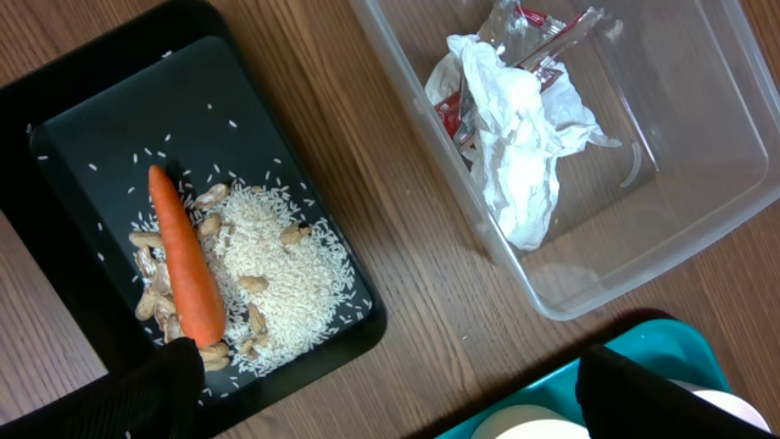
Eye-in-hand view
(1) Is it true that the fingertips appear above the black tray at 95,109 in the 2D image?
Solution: no
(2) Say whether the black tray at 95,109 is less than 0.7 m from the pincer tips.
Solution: yes
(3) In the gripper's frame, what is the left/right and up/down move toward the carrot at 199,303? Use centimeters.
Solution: 13.6 cm left and 10.3 cm down
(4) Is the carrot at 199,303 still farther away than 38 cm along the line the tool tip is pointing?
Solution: no
